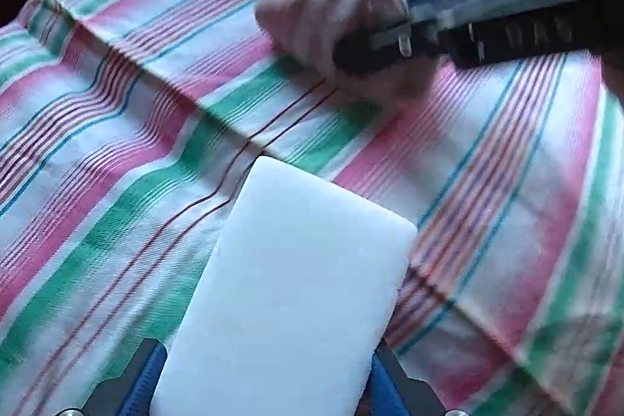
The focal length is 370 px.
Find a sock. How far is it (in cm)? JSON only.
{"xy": [320, 13], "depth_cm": 15.7}
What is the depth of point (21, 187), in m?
0.165
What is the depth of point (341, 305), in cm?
10.8
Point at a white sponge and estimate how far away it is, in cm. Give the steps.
Pixel: (289, 319)
Edges: (193, 296), (369, 371)
Size in pixels = √((369 - 193)² + (371 - 296)²) = 191 px
Actual size ≈ 5.8 cm
Depth = focal length · actual size / size in pixels = 370 · 5.8 / 191 = 11.2 cm
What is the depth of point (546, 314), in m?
0.146
